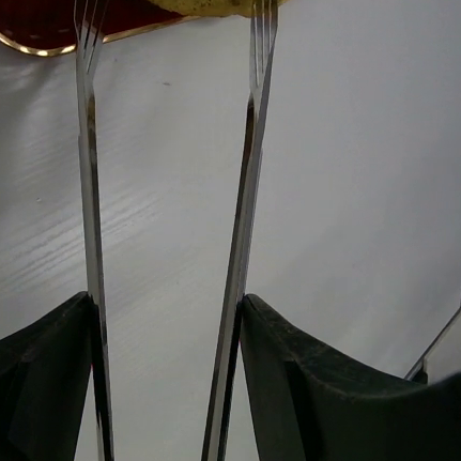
> 0.053 m forward along the gripper axis — would that still leave it short of the tray located at [31, 24]?
Yes.
> Side of the tray located at [31, 24] with respect to the end effector: left or right? Answer in a sentence.
In the photo, the tray located at [31, 24] is found to the left of the gripper.
